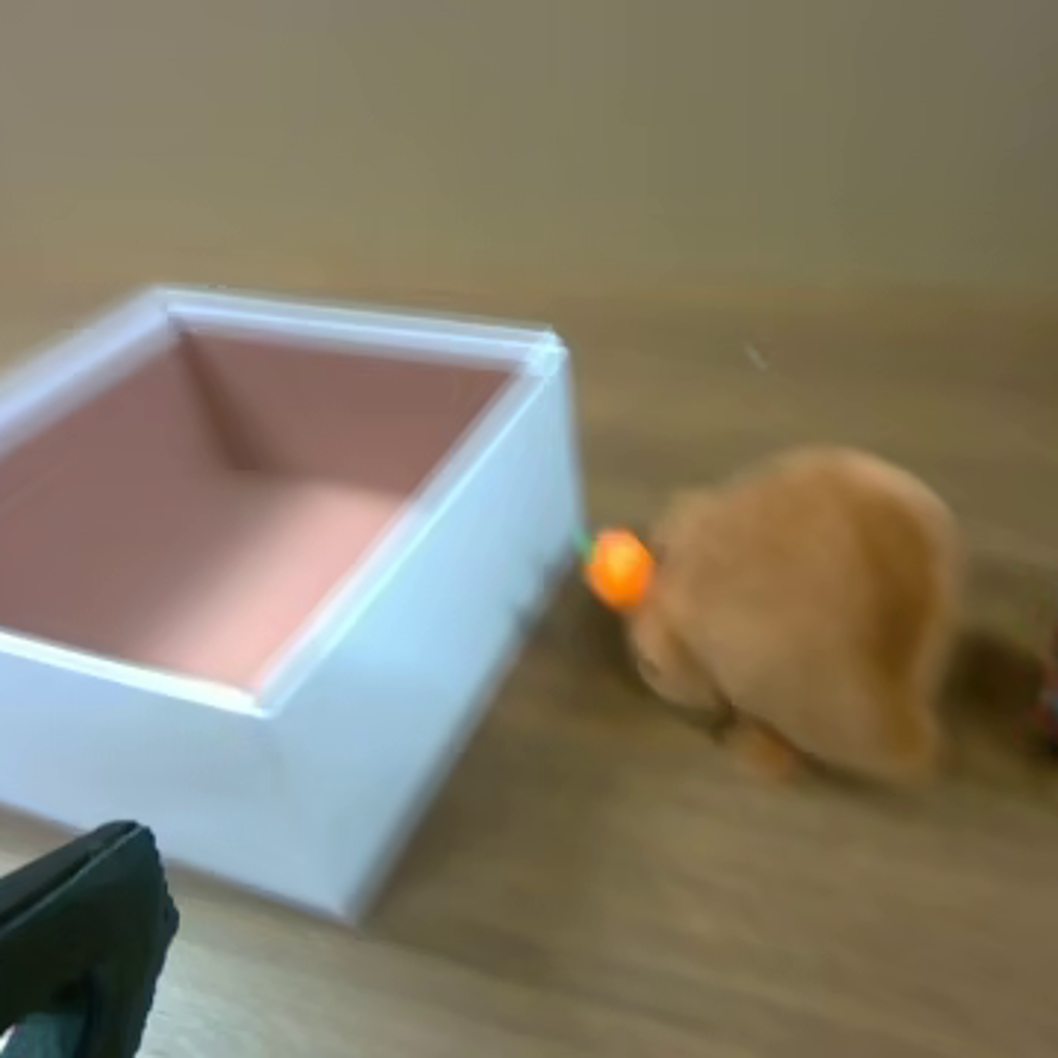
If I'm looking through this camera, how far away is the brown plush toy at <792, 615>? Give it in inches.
About 10.8in
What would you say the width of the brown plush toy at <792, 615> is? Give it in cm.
About 9.4cm
